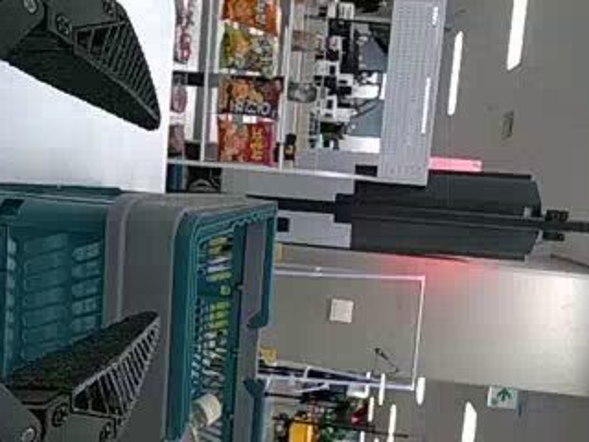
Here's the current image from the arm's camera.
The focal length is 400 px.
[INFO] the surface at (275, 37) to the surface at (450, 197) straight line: 92 cm
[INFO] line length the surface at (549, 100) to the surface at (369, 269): 230 cm
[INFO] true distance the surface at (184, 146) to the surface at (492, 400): 306 cm
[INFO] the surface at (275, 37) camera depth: 155 cm
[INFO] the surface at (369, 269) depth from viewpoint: 227 cm
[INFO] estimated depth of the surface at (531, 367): 216 cm
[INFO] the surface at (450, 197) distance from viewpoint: 149 cm
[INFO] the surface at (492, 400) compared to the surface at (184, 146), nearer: The surface at (184, 146)
